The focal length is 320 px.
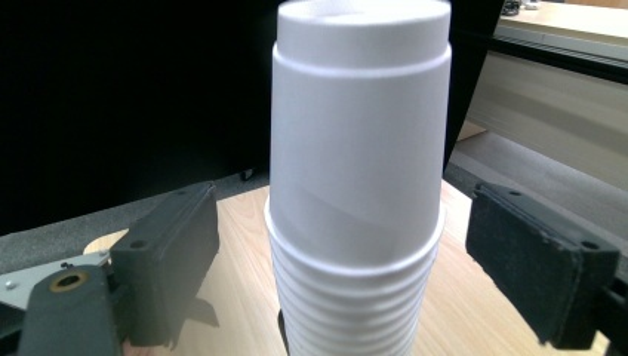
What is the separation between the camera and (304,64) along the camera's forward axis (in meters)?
0.101

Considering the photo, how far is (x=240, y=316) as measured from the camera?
389mm

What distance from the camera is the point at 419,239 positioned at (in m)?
0.134

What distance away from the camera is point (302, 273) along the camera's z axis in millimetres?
142

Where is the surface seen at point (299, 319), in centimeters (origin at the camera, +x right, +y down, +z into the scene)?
(-0.7, 7.4, 16.7)

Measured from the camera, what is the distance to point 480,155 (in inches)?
73.59

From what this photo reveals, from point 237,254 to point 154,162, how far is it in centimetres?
98.2

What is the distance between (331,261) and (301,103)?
65mm

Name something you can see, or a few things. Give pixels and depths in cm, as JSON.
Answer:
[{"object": "top cup", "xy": [359, 134], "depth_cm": 10.4}]

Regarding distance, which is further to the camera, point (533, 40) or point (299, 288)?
point (533, 40)

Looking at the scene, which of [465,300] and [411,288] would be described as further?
[465,300]

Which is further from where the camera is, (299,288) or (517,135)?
(517,135)

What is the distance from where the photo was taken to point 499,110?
147.3 cm

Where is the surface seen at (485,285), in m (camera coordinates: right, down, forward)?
(0.220, 0.138, 0.410)

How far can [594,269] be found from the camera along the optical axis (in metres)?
0.065

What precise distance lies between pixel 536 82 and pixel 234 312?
147.4 cm

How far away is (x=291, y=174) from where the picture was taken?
0.123 m

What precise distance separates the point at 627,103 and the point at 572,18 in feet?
1.446
